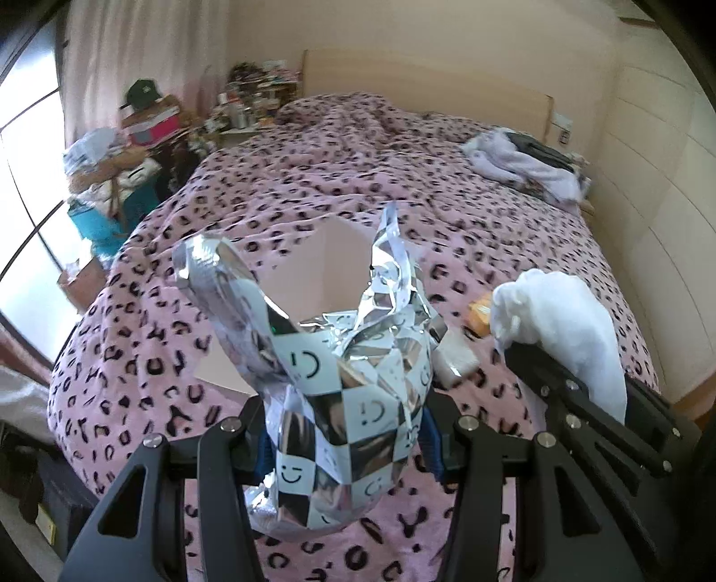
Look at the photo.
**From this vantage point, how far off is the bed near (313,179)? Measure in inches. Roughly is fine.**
29

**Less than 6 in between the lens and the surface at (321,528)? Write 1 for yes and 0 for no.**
1

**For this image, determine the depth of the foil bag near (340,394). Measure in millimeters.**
67

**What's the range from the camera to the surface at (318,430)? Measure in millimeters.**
69

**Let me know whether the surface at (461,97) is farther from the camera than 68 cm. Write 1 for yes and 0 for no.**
1

